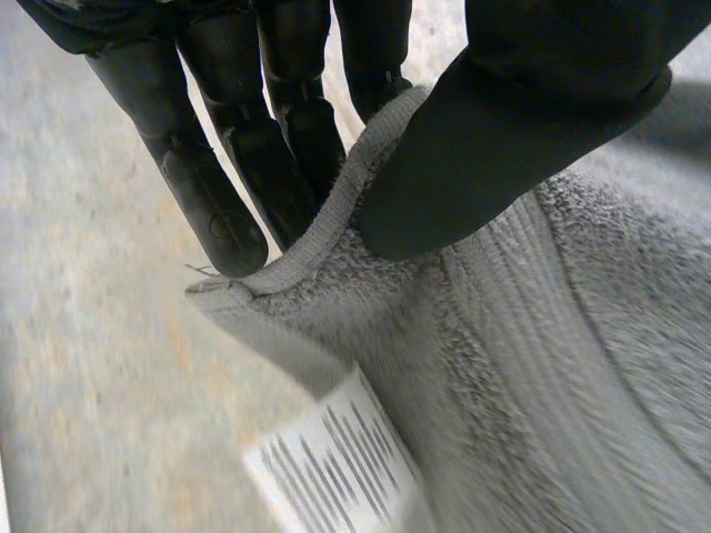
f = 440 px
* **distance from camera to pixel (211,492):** 49.3cm
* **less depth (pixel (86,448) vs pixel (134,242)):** Pixel (86,448)
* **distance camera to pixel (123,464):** 49.7cm
